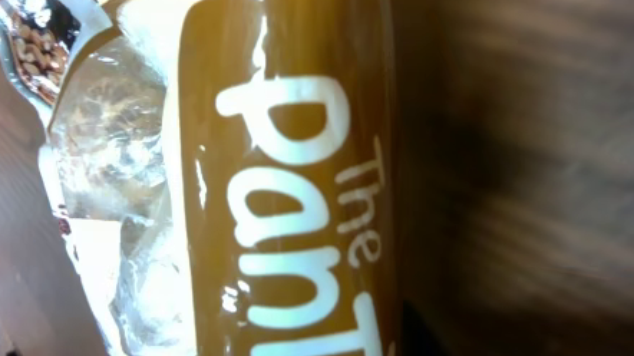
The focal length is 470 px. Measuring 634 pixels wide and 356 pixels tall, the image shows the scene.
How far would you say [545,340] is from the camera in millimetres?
84

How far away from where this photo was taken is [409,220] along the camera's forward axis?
10.1 cm

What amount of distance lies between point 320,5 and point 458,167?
4.6 centimetres

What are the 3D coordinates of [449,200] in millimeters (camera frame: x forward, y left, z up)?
(93, -27, -4)

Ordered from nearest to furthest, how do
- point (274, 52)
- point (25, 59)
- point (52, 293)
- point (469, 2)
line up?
point (274, 52)
point (469, 2)
point (25, 59)
point (52, 293)

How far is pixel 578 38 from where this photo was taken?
7.2 cm

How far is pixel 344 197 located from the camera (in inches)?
2.50

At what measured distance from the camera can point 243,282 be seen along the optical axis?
64 mm

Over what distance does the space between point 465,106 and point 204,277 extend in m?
0.056

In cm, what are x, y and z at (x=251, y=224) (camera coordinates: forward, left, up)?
(6.3, 0.9, -0.6)

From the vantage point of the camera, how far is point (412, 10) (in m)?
0.092

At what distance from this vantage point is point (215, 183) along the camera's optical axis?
6.4cm

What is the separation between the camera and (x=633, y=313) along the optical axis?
0.073 metres

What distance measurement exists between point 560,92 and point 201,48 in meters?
0.058

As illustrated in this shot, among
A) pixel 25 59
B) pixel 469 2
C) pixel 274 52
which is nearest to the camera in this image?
pixel 274 52

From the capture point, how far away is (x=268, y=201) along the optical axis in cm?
6.2

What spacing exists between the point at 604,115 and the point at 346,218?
0.045m

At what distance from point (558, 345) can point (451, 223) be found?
0.028 meters

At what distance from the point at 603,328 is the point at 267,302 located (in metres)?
0.056

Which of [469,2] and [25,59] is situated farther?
[25,59]

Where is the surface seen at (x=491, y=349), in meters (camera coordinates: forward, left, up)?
(0.092, -0.034, -0.033)

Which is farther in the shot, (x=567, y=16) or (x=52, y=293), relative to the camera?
(x=52, y=293)

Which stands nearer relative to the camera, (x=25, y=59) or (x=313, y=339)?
(x=313, y=339)
